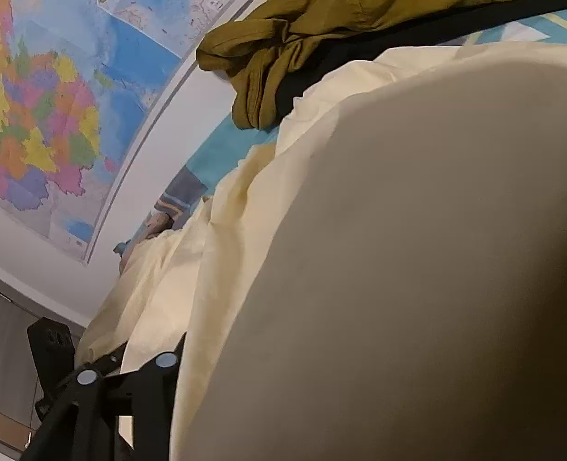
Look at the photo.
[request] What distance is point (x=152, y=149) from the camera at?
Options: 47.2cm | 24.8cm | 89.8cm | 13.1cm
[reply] 47.2cm
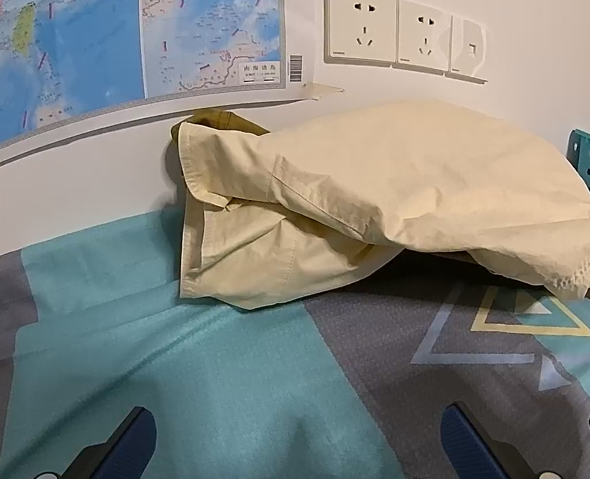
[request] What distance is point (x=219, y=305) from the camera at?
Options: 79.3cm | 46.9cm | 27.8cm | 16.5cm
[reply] 27.8cm
